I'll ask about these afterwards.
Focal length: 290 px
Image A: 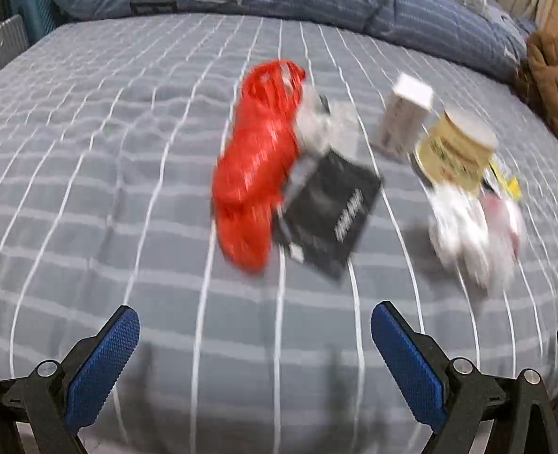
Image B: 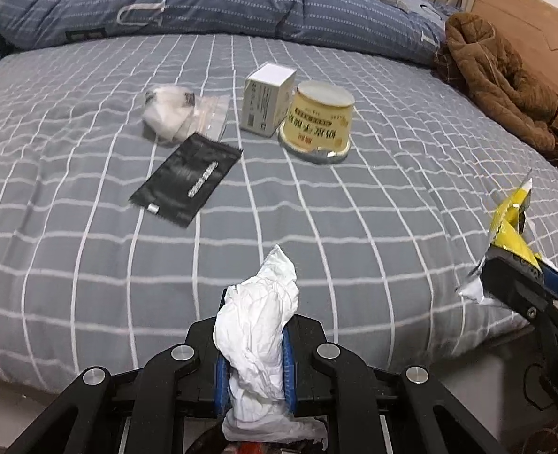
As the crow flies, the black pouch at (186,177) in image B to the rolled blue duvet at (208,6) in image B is 0.666m.
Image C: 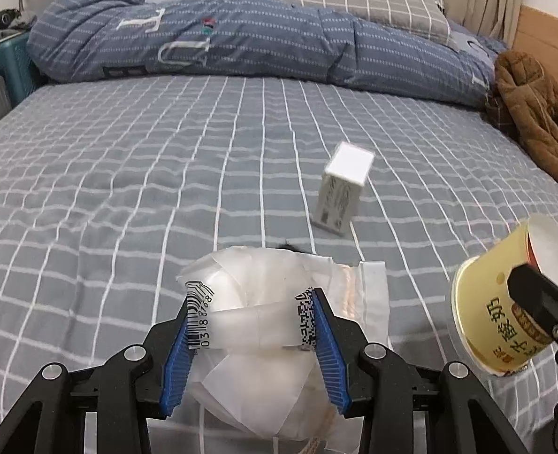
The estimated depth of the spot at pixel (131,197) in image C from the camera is 0.306m.
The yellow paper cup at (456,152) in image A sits 0.223m from the camera.
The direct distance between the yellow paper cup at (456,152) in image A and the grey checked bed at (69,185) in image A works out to 0.343m.
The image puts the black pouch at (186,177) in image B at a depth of 0.258m.
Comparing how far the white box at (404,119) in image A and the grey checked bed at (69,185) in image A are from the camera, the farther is the white box.
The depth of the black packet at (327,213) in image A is 0.216m.
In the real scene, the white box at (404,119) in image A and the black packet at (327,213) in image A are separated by 0.125m, point to point.
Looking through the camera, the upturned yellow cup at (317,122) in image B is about 0.283m away.
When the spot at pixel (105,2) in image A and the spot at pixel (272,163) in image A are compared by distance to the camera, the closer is the spot at pixel (272,163) in image A.
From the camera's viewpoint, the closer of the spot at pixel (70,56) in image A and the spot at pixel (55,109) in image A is the spot at pixel (55,109) in image A.
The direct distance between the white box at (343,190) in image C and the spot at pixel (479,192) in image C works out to 0.318m.
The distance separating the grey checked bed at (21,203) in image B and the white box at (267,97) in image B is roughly 0.283m.
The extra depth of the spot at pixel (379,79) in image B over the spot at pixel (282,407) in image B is 0.538m.
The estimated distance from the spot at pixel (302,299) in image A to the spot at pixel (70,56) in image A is 0.647m.
